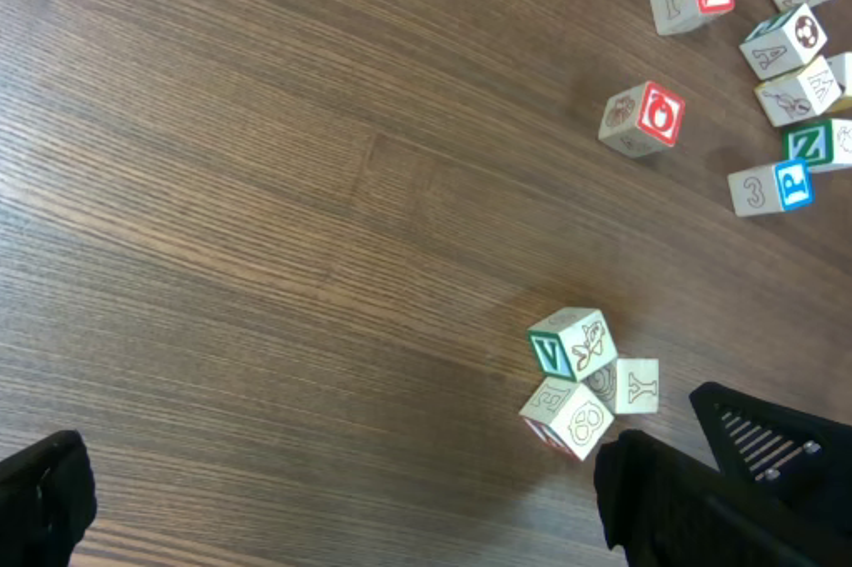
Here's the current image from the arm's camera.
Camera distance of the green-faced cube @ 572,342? Approx. 283 millimetres
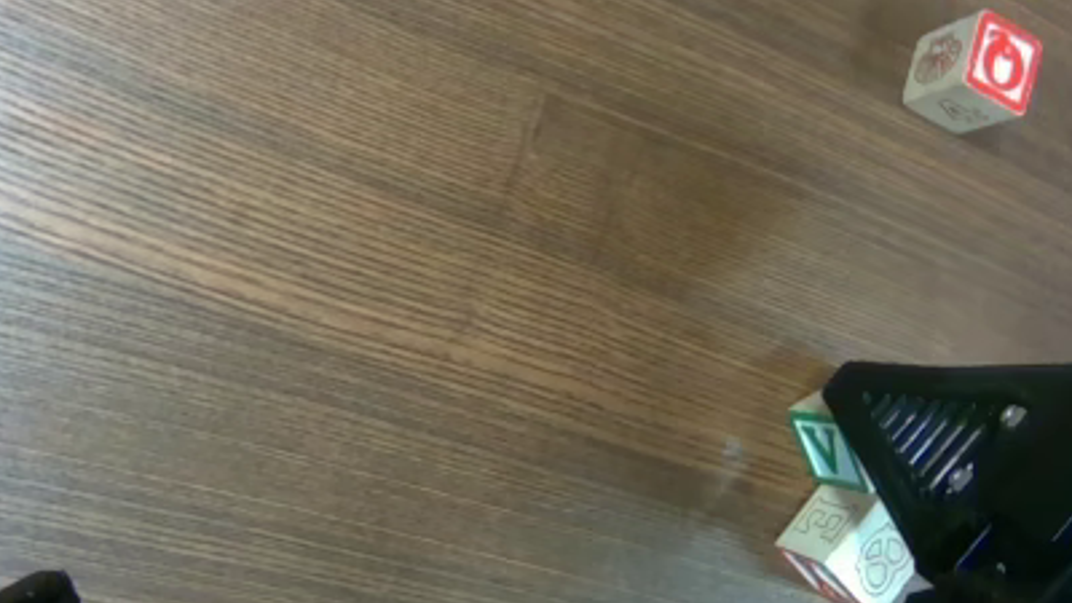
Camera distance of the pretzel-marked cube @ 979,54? Approx. 304 millimetres
